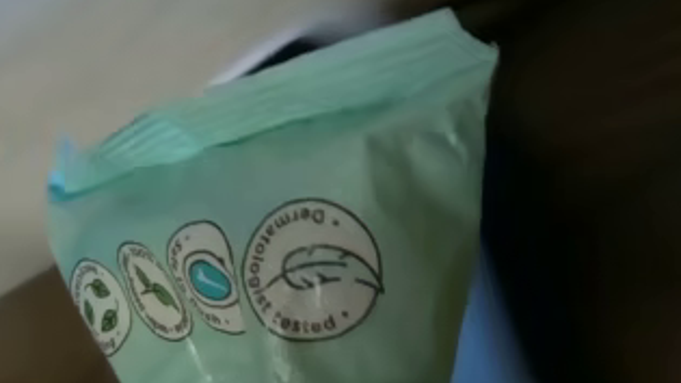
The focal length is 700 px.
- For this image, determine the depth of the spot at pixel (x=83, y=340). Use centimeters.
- 39.2 cm
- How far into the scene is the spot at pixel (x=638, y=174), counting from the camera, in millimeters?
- 201 mm
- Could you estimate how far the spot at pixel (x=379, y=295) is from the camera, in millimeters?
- 75 mm
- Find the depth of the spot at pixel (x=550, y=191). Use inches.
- 8.6 in
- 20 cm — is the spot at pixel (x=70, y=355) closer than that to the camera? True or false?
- false
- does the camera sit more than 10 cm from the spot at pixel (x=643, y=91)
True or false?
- true
